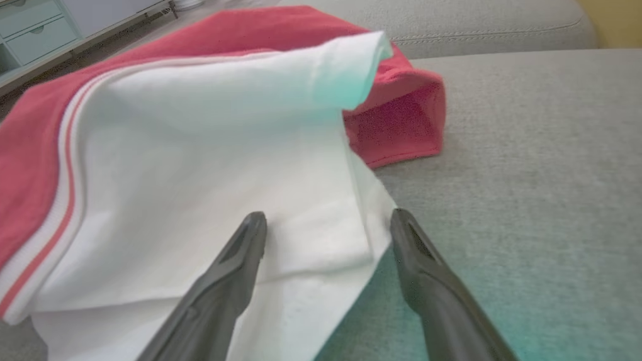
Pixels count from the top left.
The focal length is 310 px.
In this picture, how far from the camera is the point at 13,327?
123 mm

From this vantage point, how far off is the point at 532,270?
97 mm

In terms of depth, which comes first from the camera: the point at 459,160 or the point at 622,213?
The point at 622,213

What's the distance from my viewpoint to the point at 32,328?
121 mm

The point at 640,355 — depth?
74 mm

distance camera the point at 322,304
90 mm

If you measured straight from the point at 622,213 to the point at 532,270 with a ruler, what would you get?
44 mm

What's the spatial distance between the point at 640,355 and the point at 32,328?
208 mm

